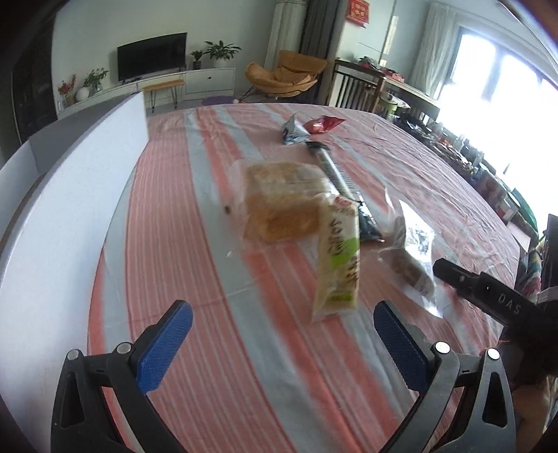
### I'm trying to tell which is farther from the camera, the surface at (285, 59) or the surface at (451, 272).
the surface at (285, 59)

### Note to self: check how much farther the surface at (456, 211) is from the camera than the surface at (110, 213). (Unit: mm)
approximately 133 mm

### Tell me how far into the scene the surface at (339, 190) sits, measured from the camera. (Unit: mm)
approximately 255 mm

### What's the distance to the surface at (283, 239) from the camera position in mm?
approximately 199 mm

### Could you estimate how far the surface at (228, 275) is from the camera in mm?
approximately 173 mm

